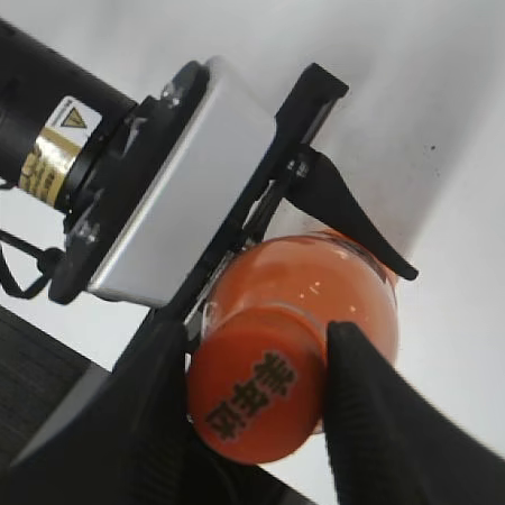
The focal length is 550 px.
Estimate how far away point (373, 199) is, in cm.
34.1
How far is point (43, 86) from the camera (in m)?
0.20
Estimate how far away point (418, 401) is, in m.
0.09
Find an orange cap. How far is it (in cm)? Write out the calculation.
Pixel: (257, 373)
Edge pixels: (256, 308), (256, 462)
Span in pixels = 462 - 308 = 154 px
Actual span ≈ 3.1 cm
Distance from the camera = focal length · actual span / span in pixels = 550 · 3.1 / 154 = 11.1 cm
